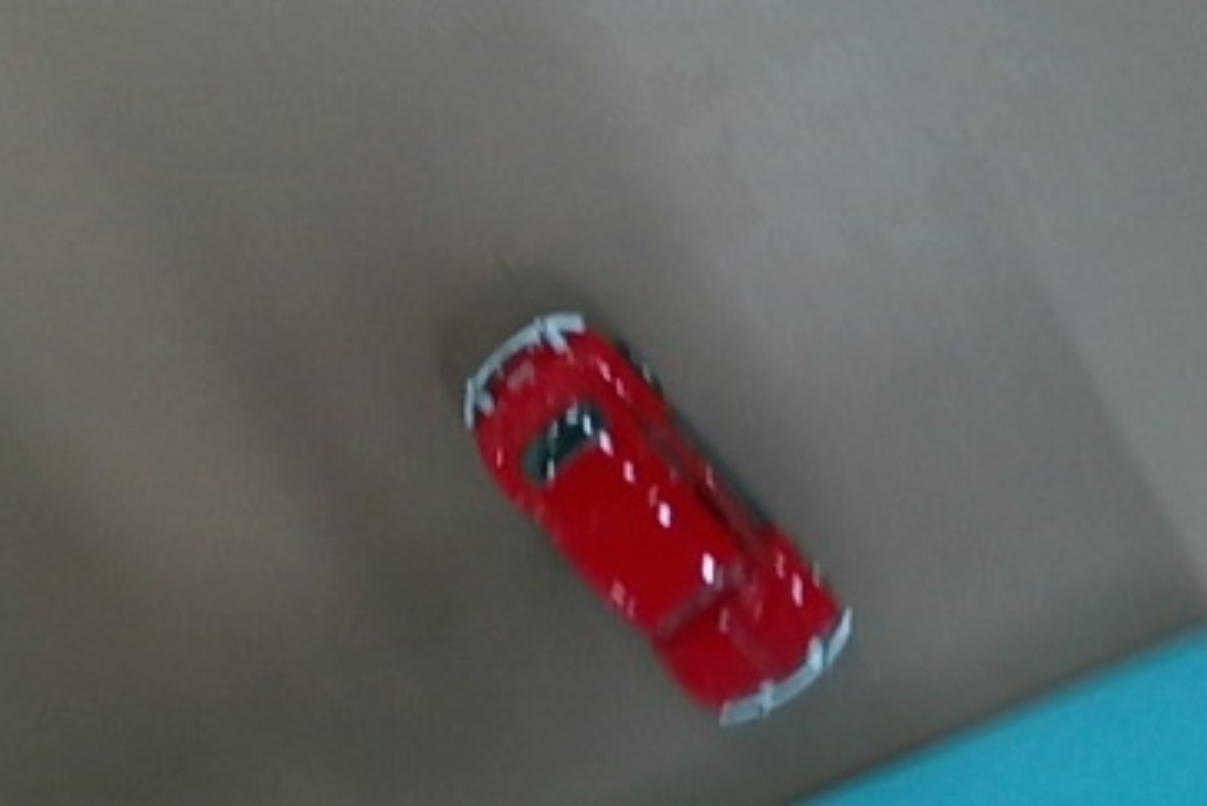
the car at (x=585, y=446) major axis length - 115 mm
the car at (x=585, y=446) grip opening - 44 mm
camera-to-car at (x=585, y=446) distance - 304 mm
